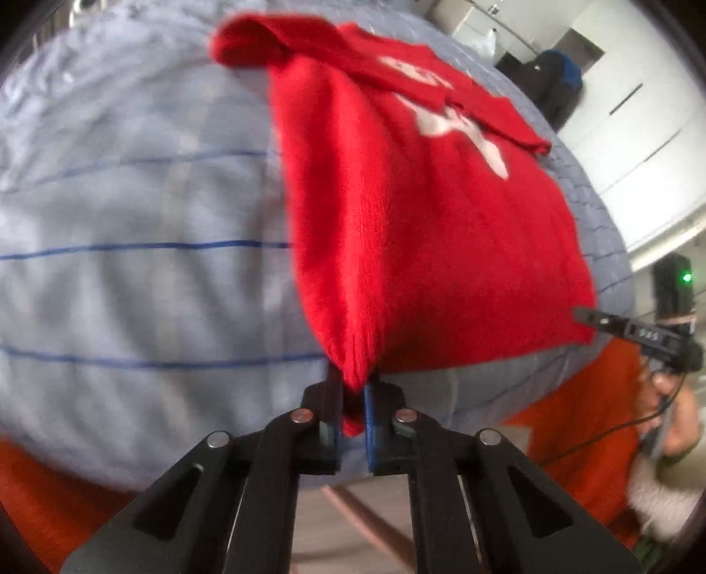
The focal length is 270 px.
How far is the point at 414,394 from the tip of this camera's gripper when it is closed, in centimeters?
3.8

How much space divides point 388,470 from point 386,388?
3.4cm

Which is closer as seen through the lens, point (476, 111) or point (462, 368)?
point (462, 368)

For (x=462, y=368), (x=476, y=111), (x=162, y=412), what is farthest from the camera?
(x=476, y=111)

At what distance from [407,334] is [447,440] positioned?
0.216 feet

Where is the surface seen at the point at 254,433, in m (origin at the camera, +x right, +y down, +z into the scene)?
(-0.031, 0.045, 0.075)

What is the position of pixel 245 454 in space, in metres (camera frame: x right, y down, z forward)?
(-0.031, 0.048, 0.067)

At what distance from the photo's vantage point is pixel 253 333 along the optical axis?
0.336 ft

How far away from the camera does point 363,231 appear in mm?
113

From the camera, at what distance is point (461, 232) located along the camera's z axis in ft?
0.482

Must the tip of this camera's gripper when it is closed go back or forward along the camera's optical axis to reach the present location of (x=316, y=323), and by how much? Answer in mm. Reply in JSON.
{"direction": "back", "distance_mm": 22}

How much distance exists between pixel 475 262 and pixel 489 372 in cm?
6.9

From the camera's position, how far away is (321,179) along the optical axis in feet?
0.408

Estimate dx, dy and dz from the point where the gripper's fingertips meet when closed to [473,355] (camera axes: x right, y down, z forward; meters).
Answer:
(0.072, 0.002, 0.015)

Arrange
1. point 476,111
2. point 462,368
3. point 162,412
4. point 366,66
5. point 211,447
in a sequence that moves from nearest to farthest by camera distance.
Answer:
1. point 211,447
2. point 162,412
3. point 462,368
4. point 366,66
5. point 476,111

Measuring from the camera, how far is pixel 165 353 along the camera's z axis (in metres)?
0.087

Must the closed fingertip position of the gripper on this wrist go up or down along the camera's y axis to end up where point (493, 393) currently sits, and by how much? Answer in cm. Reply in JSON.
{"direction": "down", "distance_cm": 3.1}

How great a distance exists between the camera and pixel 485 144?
0.658ft

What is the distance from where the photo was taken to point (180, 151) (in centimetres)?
10.6

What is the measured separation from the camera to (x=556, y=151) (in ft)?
1.194

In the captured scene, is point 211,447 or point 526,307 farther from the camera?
point 526,307

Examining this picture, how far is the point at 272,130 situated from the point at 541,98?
201.9cm

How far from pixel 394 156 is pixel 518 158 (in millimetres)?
203

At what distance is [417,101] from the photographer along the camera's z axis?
0.189 metres

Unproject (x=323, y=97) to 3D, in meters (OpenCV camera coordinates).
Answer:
(-0.017, -0.123, 0.139)

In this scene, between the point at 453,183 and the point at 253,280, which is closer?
the point at 253,280

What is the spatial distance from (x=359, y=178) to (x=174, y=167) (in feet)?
0.301
